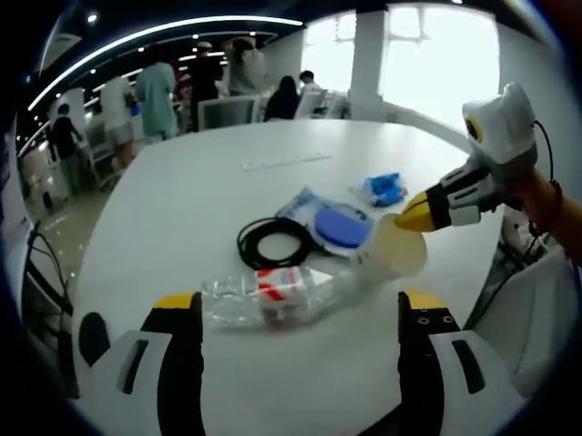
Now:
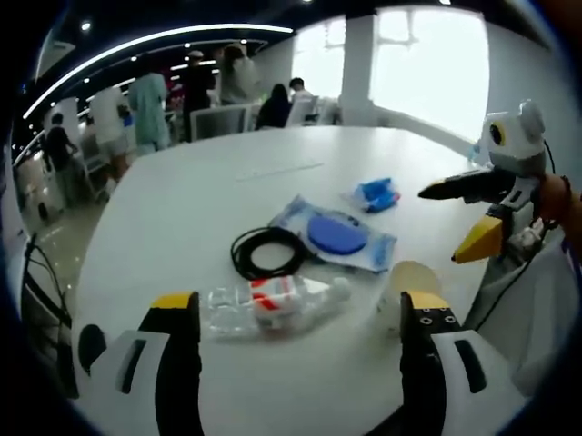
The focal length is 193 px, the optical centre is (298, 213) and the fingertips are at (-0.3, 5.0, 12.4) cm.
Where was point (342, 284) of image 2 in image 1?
[348, 277]
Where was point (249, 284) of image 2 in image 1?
[255, 274]
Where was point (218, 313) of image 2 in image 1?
[223, 303]
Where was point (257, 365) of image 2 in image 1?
[261, 356]
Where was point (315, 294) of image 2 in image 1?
[320, 286]
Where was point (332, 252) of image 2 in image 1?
[338, 244]
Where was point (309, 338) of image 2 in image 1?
[314, 330]
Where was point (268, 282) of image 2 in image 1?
[274, 272]
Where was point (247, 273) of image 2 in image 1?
[253, 263]
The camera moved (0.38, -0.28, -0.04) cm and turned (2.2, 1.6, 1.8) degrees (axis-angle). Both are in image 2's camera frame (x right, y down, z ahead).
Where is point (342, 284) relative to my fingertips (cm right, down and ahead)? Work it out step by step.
Same point in image 1: (348, 277)
Lens distortion: small
Without the rotation = (348, 277) rotated by (-2.2, -1.6, -1.8) degrees = (345, 283)
Parallax in x = 345 - 342 = 3 px, too small to triangulate
Estimated depth ≈ 21.3 cm
Right of the camera ≈ 5.2 cm
Down from the camera ≈ 8.4 cm
Offset = (right, down, depth) - fingertips = (5.2, 8.4, 21.3) - (-0.3, 5.0, 12.4) = (5.5, 3.4, 8.9) cm
Between the fingers? no
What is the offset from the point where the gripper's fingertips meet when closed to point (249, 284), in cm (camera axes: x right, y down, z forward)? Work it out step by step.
Same point in image 1: (255, 274)
Lens distortion: small
Without the rotation = (255, 274) rotated by (-2.2, -1.6, -1.8) degrees = (251, 284)
Parallax in x = 251 - 249 = 2 px, too small to triangulate
Estimated depth ≈ 19.2 cm
Right of the camera ≈ -5.2 cm
Down from the camera ≈ 7.6 cm
Offset = (right, down, depth) - fingertips = (-5.2, 7.6, 19.2) - (-0.3, 5.0, 12.4) = (-4.9, 2.6, 6.8) cm
Between the fingers? no
